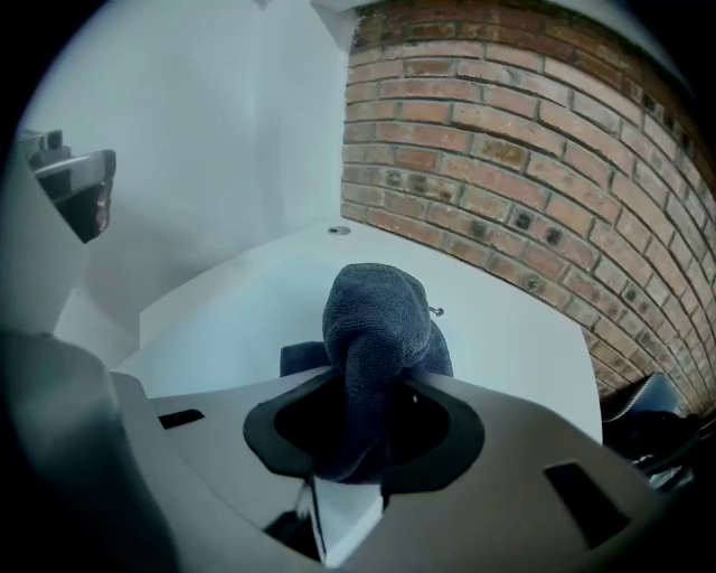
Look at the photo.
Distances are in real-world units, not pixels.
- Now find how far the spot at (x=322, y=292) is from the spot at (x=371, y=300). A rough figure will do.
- Around 210 mm, point to point.
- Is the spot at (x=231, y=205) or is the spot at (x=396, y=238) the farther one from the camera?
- The spot at (x=396, y=238) is the more distant one.
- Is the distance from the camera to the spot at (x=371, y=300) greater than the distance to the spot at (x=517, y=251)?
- no
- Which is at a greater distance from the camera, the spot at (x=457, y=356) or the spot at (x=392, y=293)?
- The spot at (x=457, y=356) is further away.
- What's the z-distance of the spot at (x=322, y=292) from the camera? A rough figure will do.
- Roughly 289 mm.
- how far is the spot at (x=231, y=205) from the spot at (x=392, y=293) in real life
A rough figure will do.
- ~421 mm
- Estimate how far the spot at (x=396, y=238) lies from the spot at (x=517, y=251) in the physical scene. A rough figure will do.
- 314 mm
